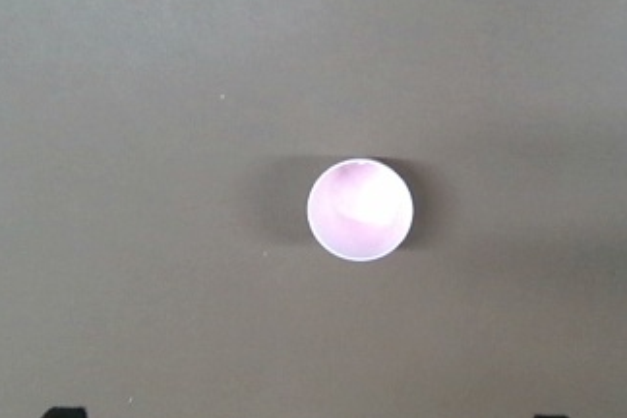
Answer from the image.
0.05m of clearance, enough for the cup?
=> No
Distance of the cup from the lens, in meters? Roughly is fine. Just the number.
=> 0.63
